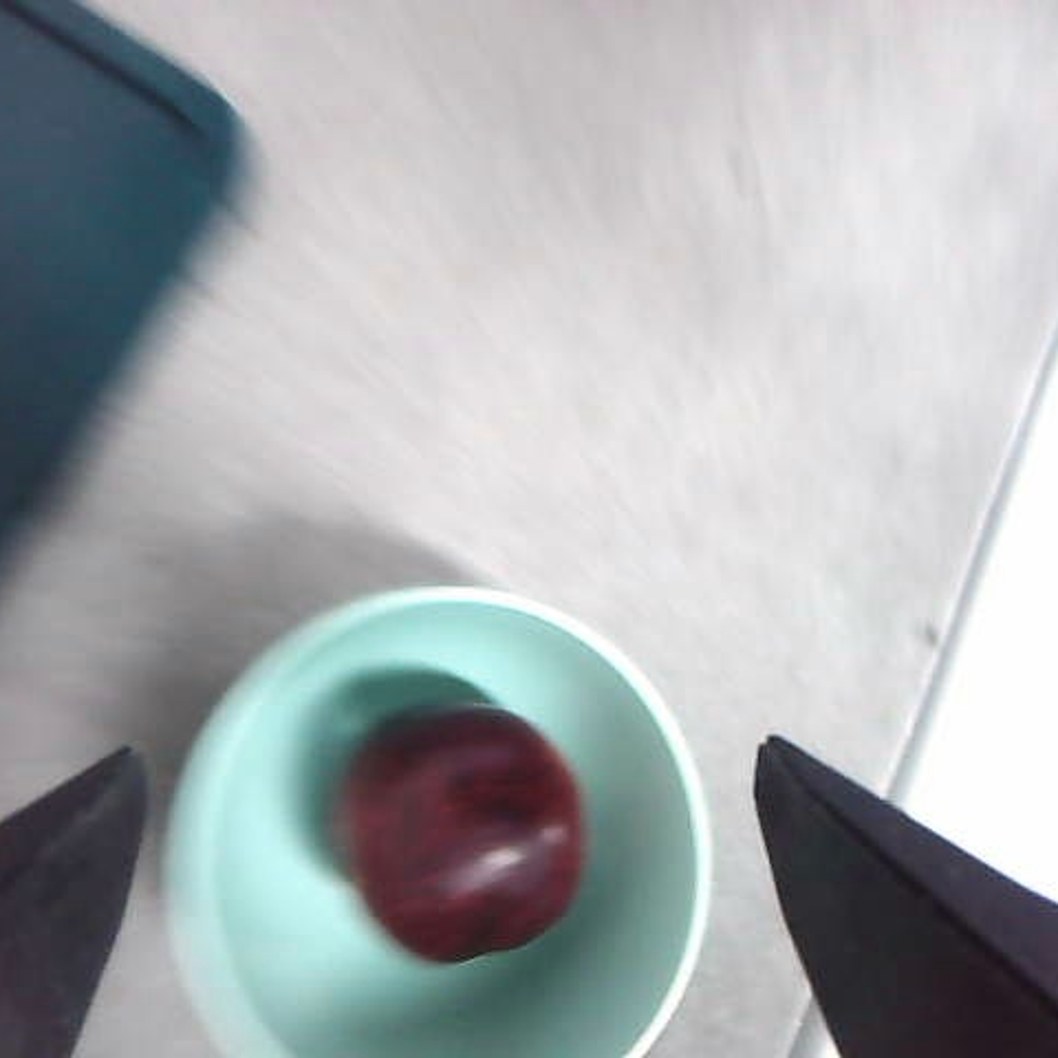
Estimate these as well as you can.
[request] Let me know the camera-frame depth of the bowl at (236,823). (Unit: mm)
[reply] Depth: 243 mm.
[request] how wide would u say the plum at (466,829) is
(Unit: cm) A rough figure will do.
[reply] Probably around 6 cm.
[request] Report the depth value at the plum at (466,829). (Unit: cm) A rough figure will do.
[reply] About 23 cm.
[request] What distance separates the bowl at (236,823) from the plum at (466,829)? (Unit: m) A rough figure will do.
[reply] Estimated: 0.06 m.
